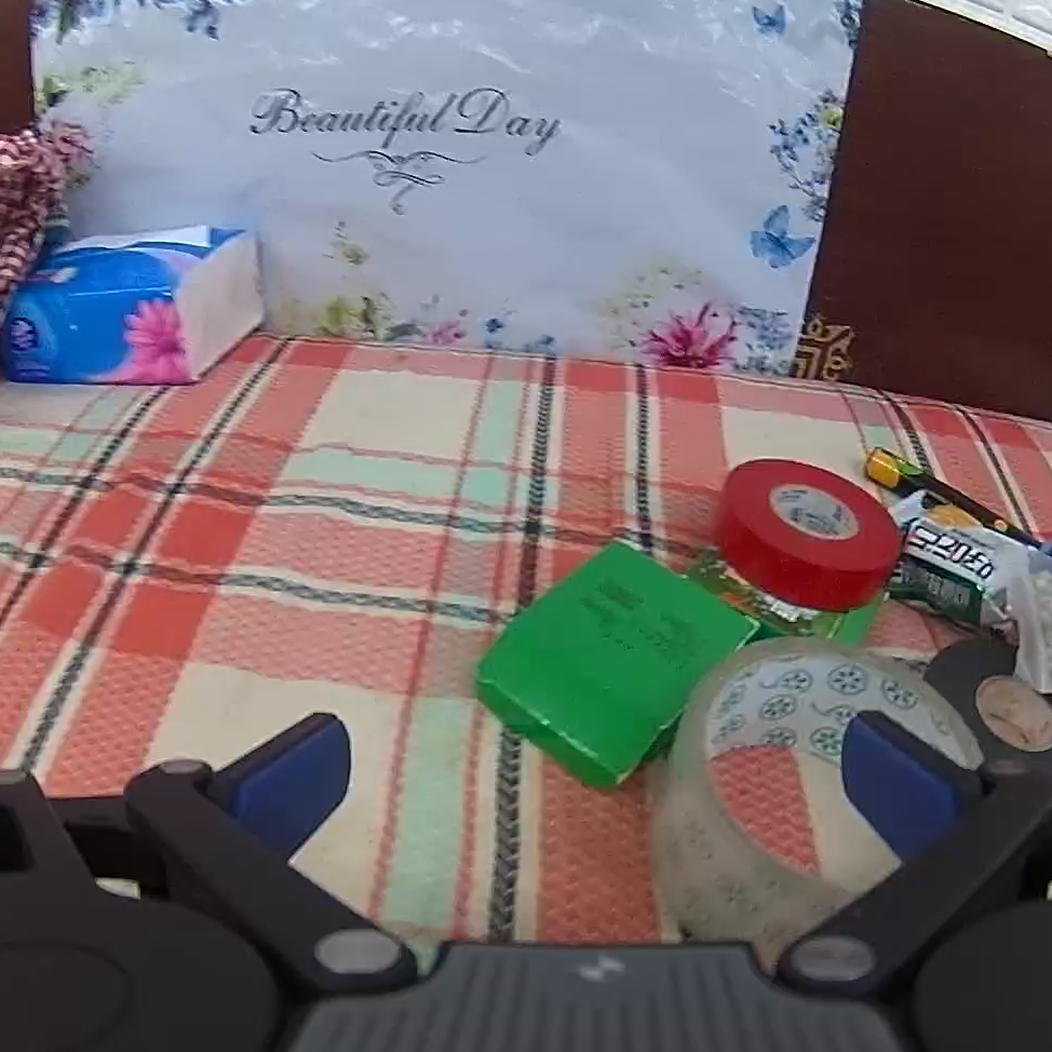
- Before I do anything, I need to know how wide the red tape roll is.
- 6.9 cm
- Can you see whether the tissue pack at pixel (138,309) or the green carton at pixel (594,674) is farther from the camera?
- The tissue pack
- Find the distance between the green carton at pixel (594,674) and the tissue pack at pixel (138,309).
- 29.8 cm
